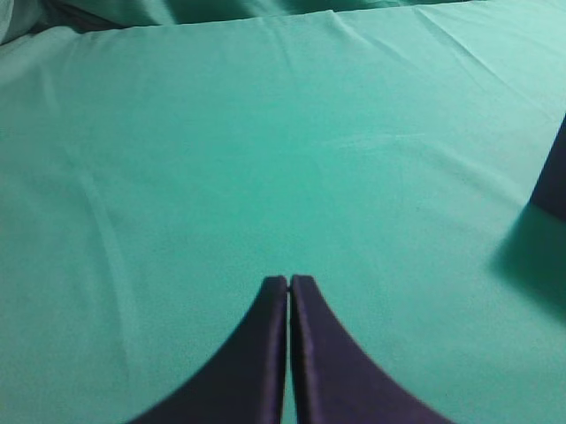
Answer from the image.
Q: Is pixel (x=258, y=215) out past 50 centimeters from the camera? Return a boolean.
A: false
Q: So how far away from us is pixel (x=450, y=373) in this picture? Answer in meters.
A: 0.234 meters
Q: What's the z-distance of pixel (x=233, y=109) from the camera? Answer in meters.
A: 0.435 meters
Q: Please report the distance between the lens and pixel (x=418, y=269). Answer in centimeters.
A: 28.4 centimeters
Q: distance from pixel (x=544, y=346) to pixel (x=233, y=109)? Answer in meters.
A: 0.322 meters
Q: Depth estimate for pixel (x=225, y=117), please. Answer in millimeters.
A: 426 millimeters
